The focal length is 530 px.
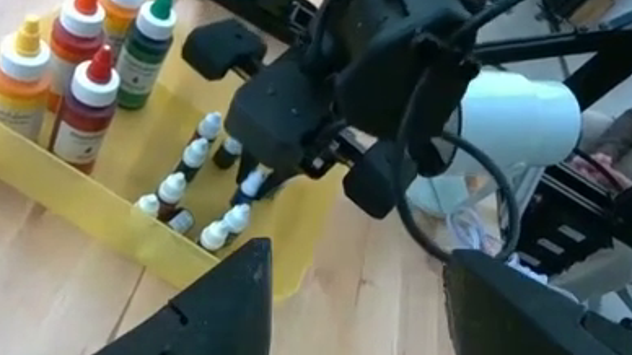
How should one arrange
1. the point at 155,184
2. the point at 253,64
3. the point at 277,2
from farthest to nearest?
the point at 277,2 → the point at 155,184 → the point at 253,64

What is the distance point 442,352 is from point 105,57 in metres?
0.372

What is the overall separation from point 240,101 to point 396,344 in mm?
266

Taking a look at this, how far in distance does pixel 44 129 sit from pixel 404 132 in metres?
0.280

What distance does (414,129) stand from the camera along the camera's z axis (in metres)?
0.273

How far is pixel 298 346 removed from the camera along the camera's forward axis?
41.0 cm

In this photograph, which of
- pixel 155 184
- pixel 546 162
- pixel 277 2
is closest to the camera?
pixel 155 184

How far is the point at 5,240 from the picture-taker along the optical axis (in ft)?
1.128

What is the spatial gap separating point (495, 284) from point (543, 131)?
0.469 metres

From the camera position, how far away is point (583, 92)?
62.4 centimetres

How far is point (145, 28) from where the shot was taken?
1.284 feet

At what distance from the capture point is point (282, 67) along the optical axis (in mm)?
335

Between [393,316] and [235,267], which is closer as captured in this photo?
[235,267]

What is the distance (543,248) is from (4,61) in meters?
0.746

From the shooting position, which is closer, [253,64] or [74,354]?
[74,354]

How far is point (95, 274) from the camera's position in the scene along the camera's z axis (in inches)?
14.22

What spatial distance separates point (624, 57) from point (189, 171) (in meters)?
0.489

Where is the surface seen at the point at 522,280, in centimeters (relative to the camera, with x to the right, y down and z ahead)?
(3.4, 1.7, 8.6)

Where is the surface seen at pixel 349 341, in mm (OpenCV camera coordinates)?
(28, 135, 436)

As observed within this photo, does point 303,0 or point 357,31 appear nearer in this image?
point 357,31

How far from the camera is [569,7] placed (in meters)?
3.607

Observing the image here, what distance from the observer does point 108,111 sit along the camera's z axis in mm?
347

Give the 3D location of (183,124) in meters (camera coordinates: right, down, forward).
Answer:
(-0.120, -0.048, 0.477)
